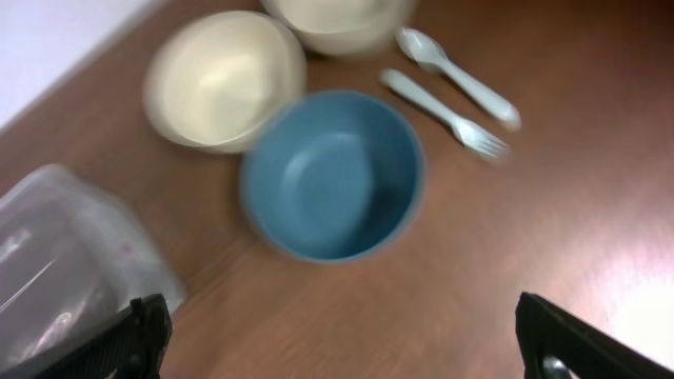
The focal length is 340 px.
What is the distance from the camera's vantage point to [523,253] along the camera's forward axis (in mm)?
321

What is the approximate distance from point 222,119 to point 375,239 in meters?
0.239

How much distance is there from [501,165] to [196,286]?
34.6cm

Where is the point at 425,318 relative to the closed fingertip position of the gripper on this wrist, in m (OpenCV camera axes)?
(0.087, 0.088, 0.226)

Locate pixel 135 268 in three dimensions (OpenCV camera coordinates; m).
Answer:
(-0.223, 0.091, 0.380)

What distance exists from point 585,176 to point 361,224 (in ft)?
0.730

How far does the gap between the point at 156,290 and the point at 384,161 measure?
0.284 m

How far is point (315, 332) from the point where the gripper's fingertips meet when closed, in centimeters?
26.3

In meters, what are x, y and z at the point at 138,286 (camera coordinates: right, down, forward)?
(-0.217, 0.110, 0.377)

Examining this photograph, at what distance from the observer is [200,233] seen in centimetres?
38.5

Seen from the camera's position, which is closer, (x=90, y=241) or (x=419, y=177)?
(x=419, y=177)

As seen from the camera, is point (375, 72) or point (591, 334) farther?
point (375, 72)

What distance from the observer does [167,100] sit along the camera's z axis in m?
0.395

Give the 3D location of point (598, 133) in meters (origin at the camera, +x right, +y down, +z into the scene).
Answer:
(0.265, -0.055, 0.338)

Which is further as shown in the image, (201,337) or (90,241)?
(90,241)

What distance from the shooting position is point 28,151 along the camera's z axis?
0.465 meters

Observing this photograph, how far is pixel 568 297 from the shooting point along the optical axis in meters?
0.304

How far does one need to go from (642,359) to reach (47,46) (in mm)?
671

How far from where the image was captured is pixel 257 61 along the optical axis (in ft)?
1.387

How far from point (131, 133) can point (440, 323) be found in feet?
1.418

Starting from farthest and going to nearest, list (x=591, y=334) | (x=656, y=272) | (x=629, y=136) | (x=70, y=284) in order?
(x=70, y=284) → (x=629, y=136) → (x=656, y=272) → (x=591, y=334)

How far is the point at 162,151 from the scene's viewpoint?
425 mm

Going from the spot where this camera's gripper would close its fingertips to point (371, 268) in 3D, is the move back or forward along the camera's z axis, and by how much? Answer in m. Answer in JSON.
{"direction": "forward", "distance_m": 0.247}

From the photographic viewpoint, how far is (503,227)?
12.99 inches

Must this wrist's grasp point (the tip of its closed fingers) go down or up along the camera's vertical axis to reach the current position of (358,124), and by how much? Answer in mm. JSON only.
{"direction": "up", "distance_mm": 101}

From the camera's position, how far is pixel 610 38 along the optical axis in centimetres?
36.2

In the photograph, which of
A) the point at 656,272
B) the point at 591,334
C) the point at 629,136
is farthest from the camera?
the point at 629,136
